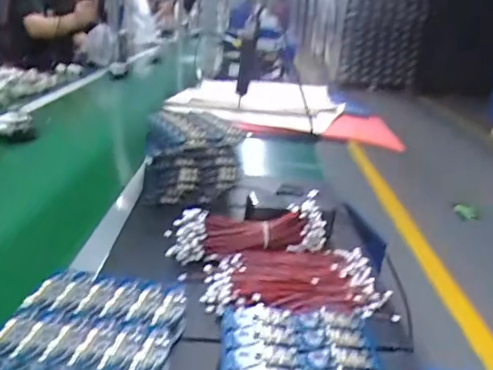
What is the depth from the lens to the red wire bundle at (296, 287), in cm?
57.5
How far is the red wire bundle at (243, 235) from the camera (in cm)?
62.1
